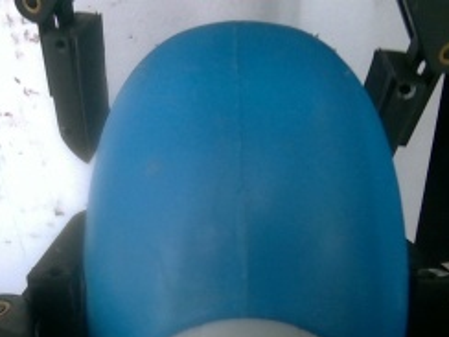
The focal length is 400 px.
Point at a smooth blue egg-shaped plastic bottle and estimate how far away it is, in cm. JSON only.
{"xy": [245, 221], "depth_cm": 6.6}
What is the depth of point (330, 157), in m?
0.069
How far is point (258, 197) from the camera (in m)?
0.067
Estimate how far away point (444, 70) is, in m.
0.093
